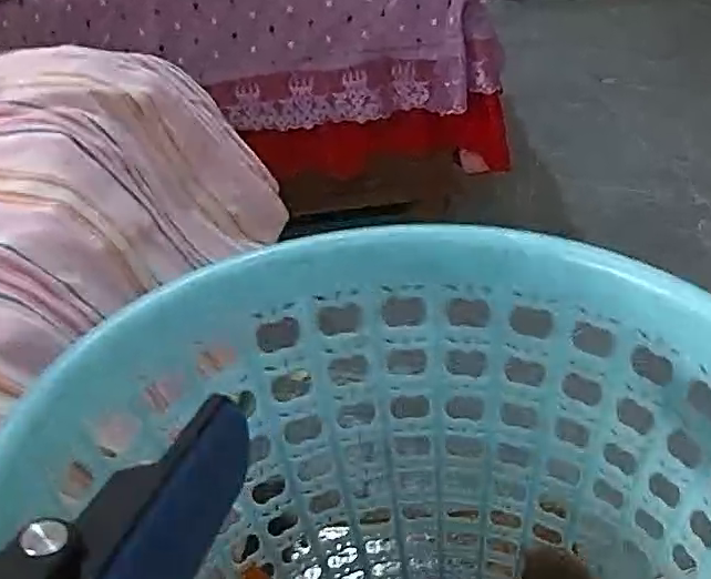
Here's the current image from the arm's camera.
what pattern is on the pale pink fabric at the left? It has stripes in several colours, including darker pink, grey and yellowish tan.
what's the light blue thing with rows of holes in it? It's a plastic basket.
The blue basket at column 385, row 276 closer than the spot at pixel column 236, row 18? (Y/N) Y
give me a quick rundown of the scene The camera is looking over and into a light blue plastic basket, with a dark gripper jaw at the lower left. Behind it are a pale striped cloth on the left and a purple dotted cover with a lacy edge over red fabric. Bare grey floor shows at the upper right.
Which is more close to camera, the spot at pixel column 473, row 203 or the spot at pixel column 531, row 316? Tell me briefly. Pretty sure it's the spot at pixel column 531, row 316.
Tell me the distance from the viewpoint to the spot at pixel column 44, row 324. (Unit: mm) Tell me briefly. Roughly 262 mm from the viewpoint.
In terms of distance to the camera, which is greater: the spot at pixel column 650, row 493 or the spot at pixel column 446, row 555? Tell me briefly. The spot at pixel column 446, row 555.
